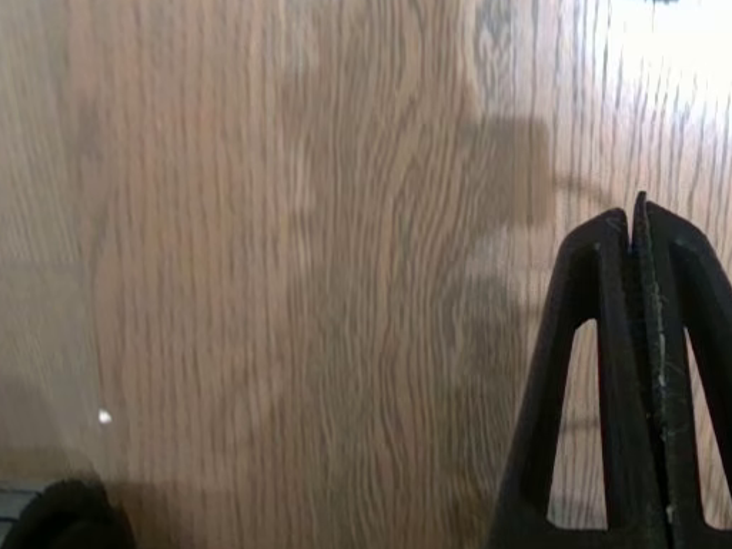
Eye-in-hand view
Query: If I drew a straight line from the surface at (411, 30) to the surface at (103, 206), how long would it be?
(1) 32.5 inches (2) 8.1 inches (3) 16.2 inches
Result: (2) 8.1 inches
Query: If I drew a straight line from the surface at (149, 278) to the surface at (171, 147), how long would it be?
(1) 3.1 inches (2) 1.6 inches
Result: (1) 3.1 inches
Query: If I drew a straight line from the surface at (19, 457) to the surface at (417, 106), how long would it be?
(1) 3.1 inches (2) 13.1 inches (3) 6.4 inches
Result: (2) 13.1 inches
Query: How far off is the surface at (417, 106) from whoever took this picture?
(1) 20.0 inches (2) 4.4 inches (3) 9.4 inches (4) 2.1 inches
Result: (1) 20.0 inches
